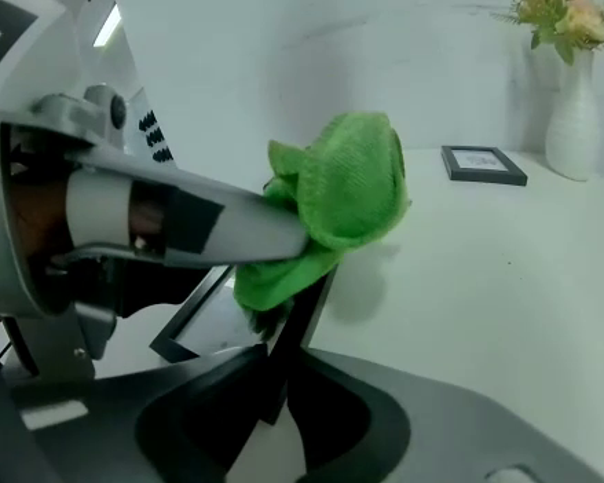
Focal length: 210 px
What depth would a depth sensor at the camera report for the point at <213, 105> (mm)?
514

In terms of distance to the camera, which is greater: the point at <255, 269> or the point at <275, 130>?
point at <275, 130>

Point to the cloth.
<346, 194>

